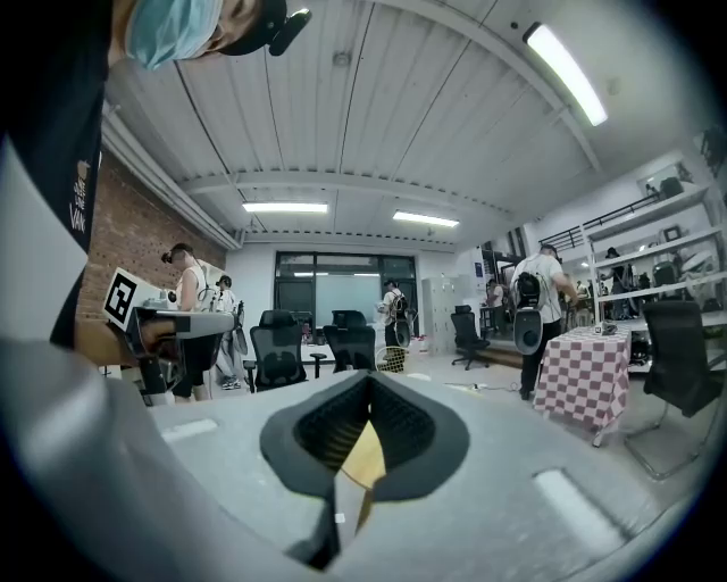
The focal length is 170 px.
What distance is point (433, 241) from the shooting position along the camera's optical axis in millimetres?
4493

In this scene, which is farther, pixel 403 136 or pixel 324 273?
pixel 324 273

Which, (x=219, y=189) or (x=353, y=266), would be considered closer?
(x=219, y=189)

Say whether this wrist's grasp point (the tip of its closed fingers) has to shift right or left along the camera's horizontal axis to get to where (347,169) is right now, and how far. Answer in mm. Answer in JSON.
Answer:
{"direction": "left", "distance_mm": 276}

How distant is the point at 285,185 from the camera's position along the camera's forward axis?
6.499 ft

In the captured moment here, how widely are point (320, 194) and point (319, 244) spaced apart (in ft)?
4.99

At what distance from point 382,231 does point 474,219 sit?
207.9 cm

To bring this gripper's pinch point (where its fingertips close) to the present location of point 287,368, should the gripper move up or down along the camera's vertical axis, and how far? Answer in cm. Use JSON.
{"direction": "down", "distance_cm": 80.1}

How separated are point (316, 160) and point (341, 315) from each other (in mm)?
1926

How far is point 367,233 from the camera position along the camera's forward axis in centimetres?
401.0

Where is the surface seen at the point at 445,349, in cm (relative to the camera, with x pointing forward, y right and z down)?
(371.0, 182.9, 152.3)

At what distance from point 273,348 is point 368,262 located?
131.20 inches

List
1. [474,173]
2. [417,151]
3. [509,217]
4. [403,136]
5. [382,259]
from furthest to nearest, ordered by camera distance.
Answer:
[382,259] > [509,217] > [474,173] > [417,151] > [403,136]

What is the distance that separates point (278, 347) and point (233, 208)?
2.73 meters

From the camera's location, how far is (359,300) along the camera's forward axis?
4.28 meters

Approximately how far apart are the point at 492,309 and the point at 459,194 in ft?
11.06

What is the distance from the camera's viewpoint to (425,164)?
1944mm

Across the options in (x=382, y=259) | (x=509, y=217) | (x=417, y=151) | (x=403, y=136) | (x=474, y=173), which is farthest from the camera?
(x=382, y=259)

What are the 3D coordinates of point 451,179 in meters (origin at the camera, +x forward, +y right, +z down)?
(2.176, 1.238, -1.572)

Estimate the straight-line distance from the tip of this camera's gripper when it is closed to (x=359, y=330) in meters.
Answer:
1.40

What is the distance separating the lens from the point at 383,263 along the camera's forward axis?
457.2 centimetres

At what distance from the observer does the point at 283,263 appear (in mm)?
3976

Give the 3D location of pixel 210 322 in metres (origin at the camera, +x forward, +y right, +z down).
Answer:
(0.158, -0.185, 0.044)

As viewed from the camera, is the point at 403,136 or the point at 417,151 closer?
the point at 403,136

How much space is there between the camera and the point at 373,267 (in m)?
4.49

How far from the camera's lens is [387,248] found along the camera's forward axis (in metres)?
4.25

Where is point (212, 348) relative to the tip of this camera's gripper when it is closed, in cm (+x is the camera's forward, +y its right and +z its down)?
(6.0, -18.8, 2.7)
